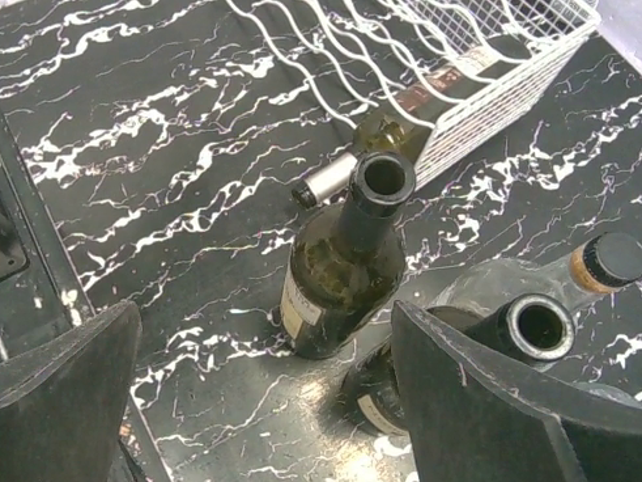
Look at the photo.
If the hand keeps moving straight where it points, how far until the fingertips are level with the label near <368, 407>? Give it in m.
0.077 m more.
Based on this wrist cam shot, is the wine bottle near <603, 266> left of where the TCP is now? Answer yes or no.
No.
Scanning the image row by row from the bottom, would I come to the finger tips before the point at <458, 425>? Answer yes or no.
No.
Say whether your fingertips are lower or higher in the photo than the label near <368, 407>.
The fingertips are higher in the photo.
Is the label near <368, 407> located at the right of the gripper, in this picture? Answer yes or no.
Yes.
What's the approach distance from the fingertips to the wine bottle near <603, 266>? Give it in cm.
8.0 cm or so.
